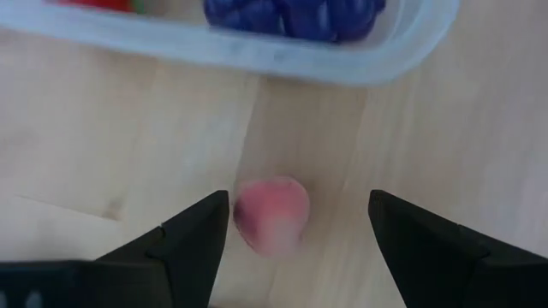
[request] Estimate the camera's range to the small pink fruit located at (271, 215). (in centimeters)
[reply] 10.7
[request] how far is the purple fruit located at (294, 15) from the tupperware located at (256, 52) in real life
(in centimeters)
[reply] 2.0
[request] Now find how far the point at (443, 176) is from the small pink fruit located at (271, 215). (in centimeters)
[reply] 8.1
